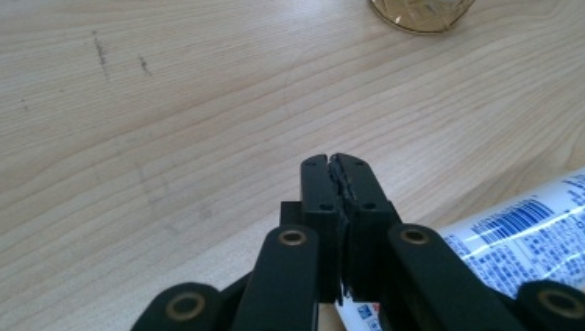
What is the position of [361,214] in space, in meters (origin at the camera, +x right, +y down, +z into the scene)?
(0.015, 0.011, 0.076)

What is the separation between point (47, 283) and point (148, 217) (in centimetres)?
4.6

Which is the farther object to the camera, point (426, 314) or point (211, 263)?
point (211, 263)

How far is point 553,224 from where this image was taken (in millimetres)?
134

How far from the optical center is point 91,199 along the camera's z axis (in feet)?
0.520

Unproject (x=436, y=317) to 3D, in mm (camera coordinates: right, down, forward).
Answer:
(22, 23, 51)

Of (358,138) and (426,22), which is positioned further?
(426,22)

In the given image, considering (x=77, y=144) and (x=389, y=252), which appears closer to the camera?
(x=389, y=252)

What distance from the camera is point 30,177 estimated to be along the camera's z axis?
161 mm

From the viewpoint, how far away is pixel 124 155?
17.0 centimetres

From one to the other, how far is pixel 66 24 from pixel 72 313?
171 millimetres

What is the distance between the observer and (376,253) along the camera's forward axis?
3.06 inches

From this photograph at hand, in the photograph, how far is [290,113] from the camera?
0.190m

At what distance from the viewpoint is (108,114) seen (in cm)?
18.0

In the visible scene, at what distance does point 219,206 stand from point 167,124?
56 millimetres

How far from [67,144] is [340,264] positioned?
6.20 inches

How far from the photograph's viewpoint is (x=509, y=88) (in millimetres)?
212

